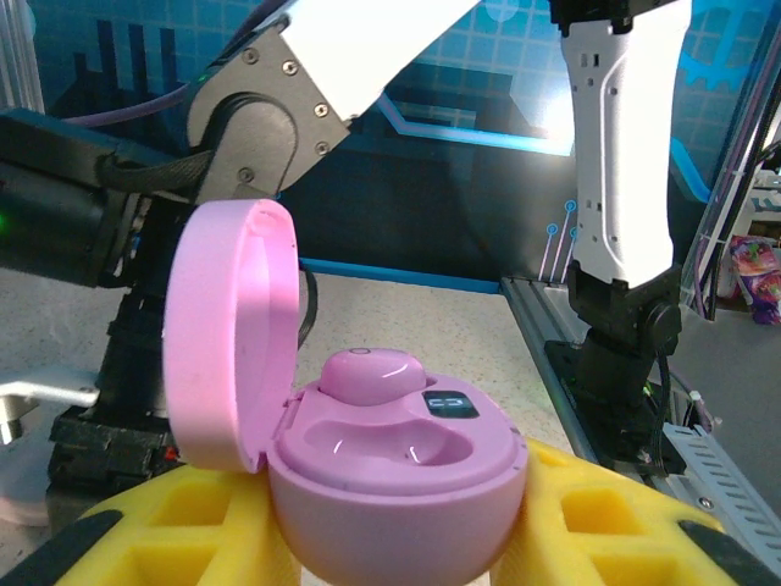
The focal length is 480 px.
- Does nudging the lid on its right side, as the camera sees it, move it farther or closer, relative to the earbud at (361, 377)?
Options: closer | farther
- farther
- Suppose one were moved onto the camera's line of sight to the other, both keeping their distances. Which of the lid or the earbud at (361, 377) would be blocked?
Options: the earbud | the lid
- the earbud
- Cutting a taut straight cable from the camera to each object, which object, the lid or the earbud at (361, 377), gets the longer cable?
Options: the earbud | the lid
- the earbud
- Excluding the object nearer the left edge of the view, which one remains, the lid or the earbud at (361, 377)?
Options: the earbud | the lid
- the earbud
